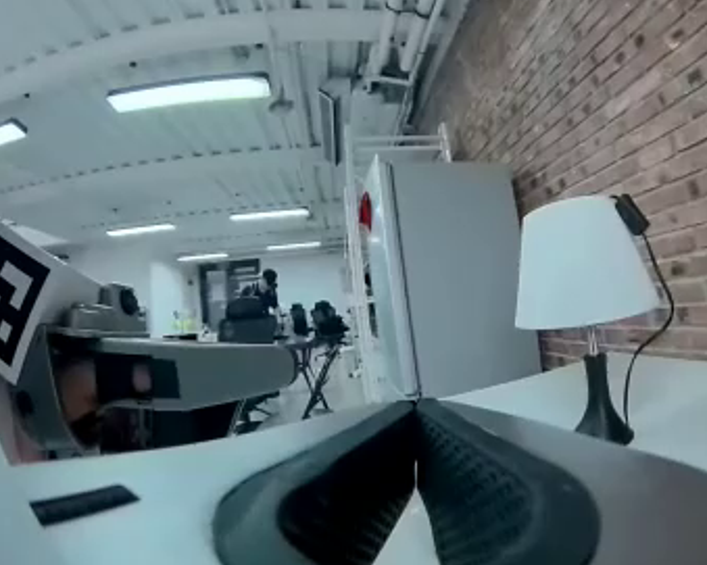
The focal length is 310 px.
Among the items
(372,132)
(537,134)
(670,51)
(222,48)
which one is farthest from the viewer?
(372,132)

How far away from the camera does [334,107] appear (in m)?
2.378

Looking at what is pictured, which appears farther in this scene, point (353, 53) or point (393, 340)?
point (353, 53)

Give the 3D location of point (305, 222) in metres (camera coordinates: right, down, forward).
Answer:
(-0.680, -0.831, 4.377)

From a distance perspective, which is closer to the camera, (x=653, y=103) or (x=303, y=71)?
(x=653, y=103)

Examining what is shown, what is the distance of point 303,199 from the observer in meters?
4.393

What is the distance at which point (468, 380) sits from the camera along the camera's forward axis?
1030 millimetres

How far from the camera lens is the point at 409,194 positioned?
1.067 metres

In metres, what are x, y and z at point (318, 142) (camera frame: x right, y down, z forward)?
(-0.452, -1.611, 3.490)

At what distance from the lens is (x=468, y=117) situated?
1.523 meters

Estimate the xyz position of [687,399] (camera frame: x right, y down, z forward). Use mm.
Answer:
(566, 230, 353)

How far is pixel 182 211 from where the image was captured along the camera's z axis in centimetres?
455.8

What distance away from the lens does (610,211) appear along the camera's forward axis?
1.076ft

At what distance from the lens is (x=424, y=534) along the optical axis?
30.3cm

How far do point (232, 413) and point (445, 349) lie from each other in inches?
36.74

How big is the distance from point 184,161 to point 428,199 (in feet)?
11.829

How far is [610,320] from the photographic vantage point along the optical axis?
0.295 meters

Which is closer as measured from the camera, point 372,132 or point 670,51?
point 670,51

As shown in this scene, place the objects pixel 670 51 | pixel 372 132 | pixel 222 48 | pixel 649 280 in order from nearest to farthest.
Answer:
pixel 649 280 → pixel 670 51 → pixel 222 48 → pixel 372 132

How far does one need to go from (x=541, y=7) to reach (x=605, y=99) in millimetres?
509

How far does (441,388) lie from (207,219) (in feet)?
14.512

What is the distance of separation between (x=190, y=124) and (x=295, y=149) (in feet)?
3.933

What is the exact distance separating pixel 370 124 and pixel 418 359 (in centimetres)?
225.1
